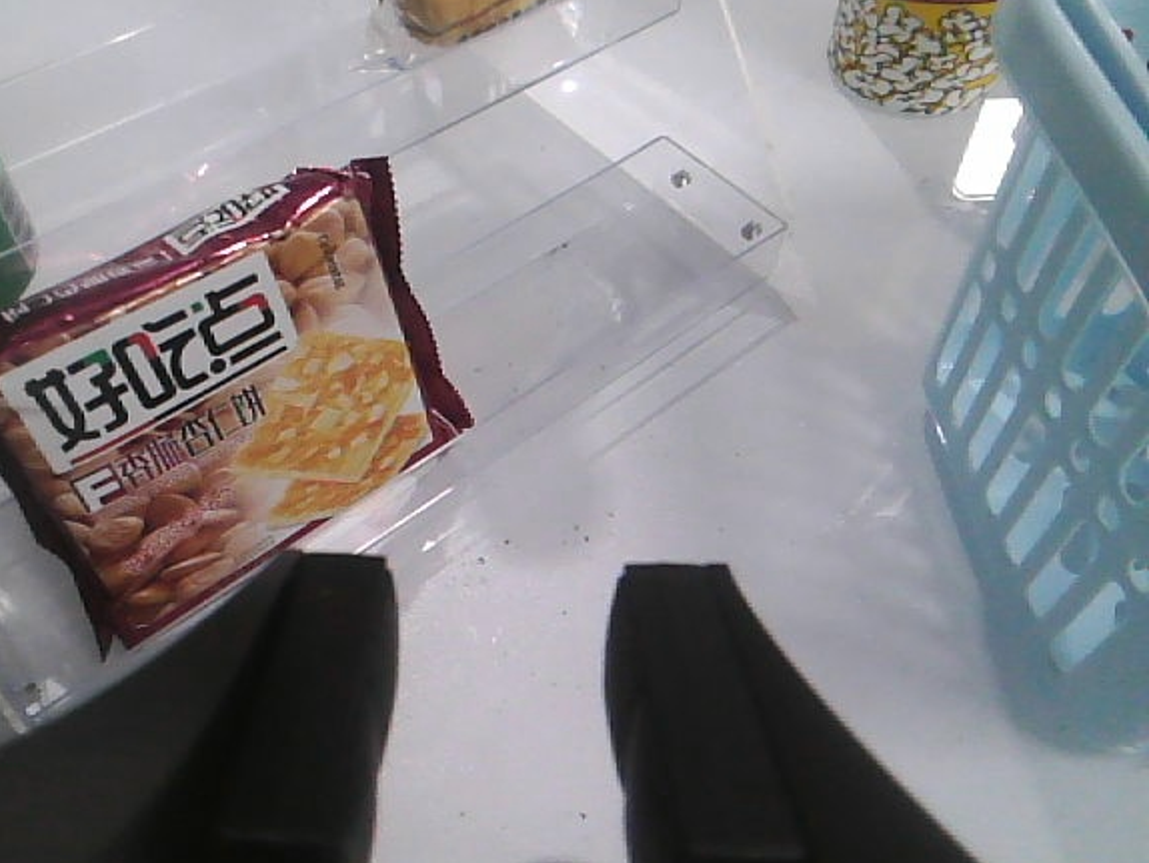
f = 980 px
In this image, is the snack packet @ (185, 403) narrower than 7 in?
Answer:
Yes
For this image, determine the depth of the snack packet @ (185, 403).
Answer:
11.4 in
